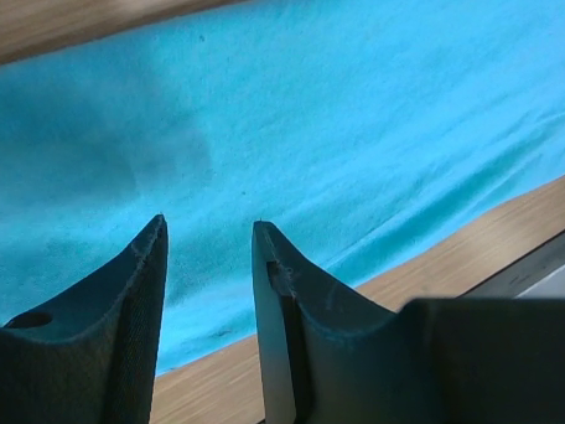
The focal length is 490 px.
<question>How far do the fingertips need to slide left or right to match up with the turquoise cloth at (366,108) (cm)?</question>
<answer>To line the gripper up with the turquoise cloth at (366,108), it needs to move 5.8 cm to the right.</answer>
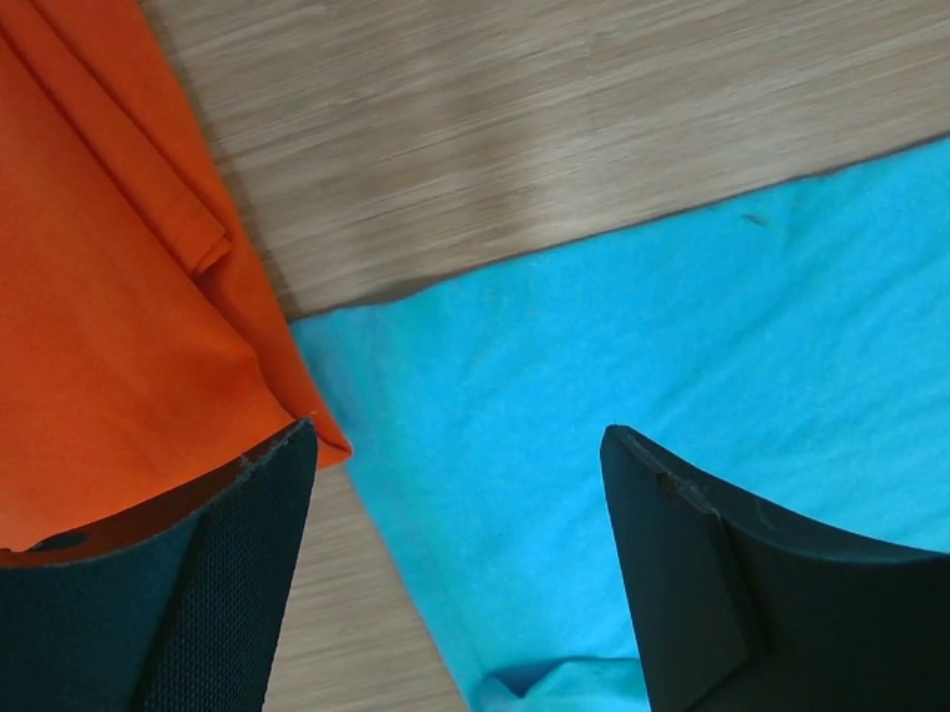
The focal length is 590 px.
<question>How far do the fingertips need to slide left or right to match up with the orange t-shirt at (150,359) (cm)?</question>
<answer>To line the gripper up with the orange t-shirt at (150,359), it needs to move 11.0 cm to the left.</answer>
